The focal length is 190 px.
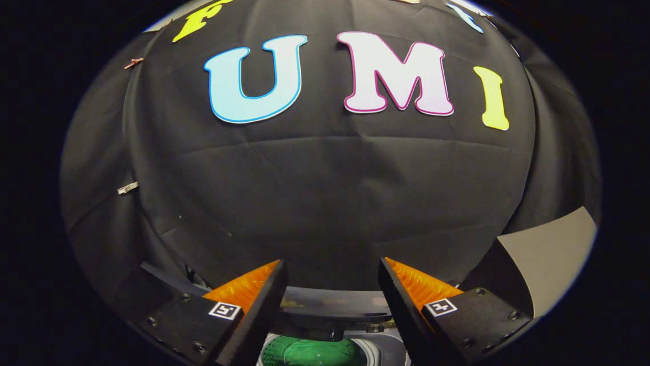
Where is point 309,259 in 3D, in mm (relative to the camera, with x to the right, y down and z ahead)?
(-60, 325, 639)

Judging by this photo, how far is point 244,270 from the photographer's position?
2.231 feet

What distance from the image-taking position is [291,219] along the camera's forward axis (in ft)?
1.901

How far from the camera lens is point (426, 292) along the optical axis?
0.081 metres

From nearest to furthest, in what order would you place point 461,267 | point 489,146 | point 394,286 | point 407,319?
point 407,319
point 394,286
point 489,146
point 461,267

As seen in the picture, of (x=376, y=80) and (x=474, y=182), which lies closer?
(x=376, y=80)

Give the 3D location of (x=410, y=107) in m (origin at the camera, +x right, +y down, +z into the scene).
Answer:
(0.241, -0.251, 0.456)

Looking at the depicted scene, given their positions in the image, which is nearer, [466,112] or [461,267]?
[466,112]

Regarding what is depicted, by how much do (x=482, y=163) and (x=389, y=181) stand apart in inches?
15.46

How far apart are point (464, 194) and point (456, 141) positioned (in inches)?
8.93

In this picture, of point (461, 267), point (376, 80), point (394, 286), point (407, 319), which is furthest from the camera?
point (461, 267)

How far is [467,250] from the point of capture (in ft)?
2.131

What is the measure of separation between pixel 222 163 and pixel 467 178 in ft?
2.703

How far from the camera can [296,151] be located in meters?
0.506

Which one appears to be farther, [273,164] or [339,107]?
[273,164]

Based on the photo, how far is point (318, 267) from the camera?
0.652 m

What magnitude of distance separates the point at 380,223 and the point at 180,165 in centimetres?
72.5

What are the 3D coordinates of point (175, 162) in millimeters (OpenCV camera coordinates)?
(-529, -93, 504)

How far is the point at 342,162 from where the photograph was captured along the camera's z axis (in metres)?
0.516

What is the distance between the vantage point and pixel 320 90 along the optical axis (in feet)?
1.457

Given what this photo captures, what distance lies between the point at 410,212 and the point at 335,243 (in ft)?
0.928

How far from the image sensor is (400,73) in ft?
1.367

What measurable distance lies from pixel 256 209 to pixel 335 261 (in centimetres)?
35.7
